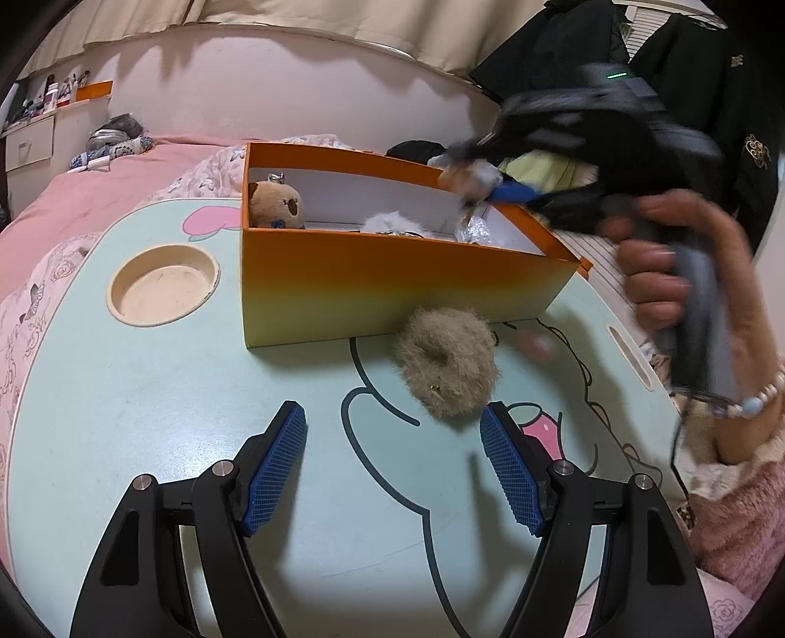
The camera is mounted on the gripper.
table (x, y): x=147, y=417
open orange box pixel: x=393, y=275
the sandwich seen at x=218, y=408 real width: not in the image
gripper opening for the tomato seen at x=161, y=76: not visible
plush bear position in the image: x=275, y=206
pixel of the fluffy scrunchie: x=447, y=361
